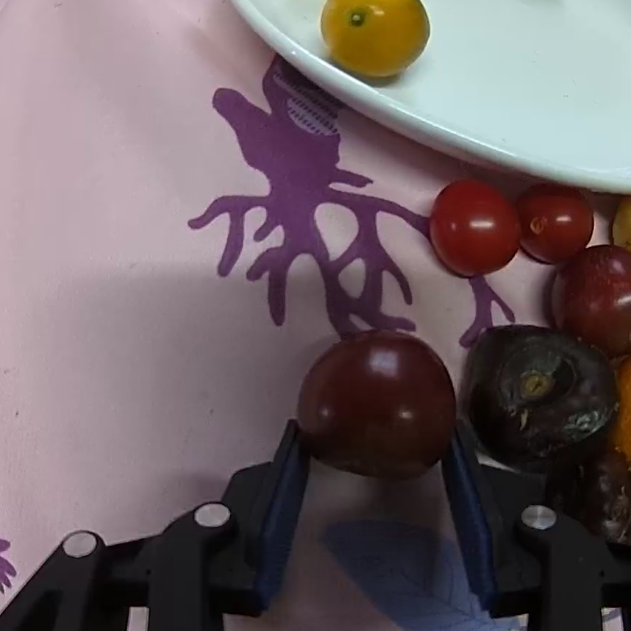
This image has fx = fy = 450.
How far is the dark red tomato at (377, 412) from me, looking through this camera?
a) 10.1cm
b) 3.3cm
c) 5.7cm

a

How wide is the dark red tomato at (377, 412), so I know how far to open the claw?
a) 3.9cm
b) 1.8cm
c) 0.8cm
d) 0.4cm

a

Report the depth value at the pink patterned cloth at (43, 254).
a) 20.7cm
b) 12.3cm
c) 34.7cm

b

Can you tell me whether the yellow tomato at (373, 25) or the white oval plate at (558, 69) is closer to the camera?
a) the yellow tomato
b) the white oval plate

a

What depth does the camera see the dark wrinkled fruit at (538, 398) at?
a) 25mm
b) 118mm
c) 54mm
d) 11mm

b

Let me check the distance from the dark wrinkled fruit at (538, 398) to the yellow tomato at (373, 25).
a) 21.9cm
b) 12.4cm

b

